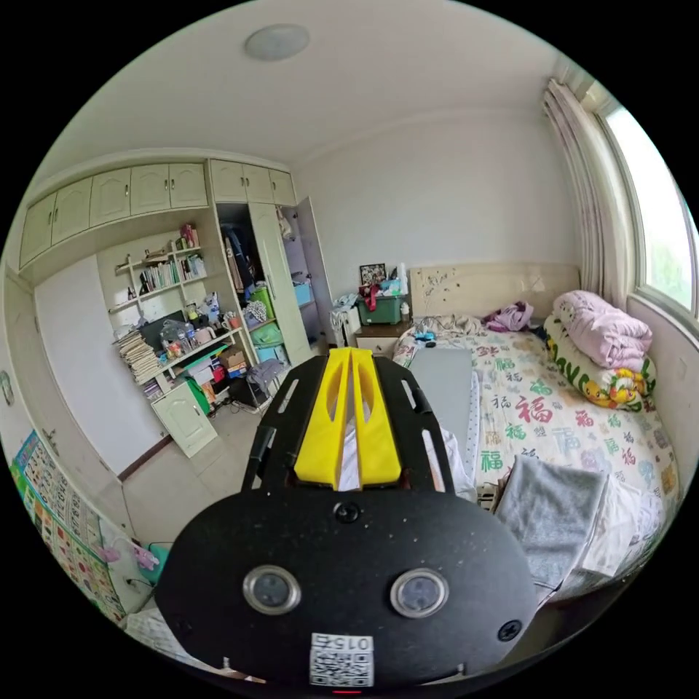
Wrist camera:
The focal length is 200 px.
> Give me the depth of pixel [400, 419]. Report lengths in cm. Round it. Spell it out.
Eight centimetres.
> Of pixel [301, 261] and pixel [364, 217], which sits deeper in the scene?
Pixel [301, 261].
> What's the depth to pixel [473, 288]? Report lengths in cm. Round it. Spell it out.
Two hundred seven centimetres.
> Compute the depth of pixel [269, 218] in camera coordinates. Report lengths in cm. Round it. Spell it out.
Two hundred twenty-nine centimetres.
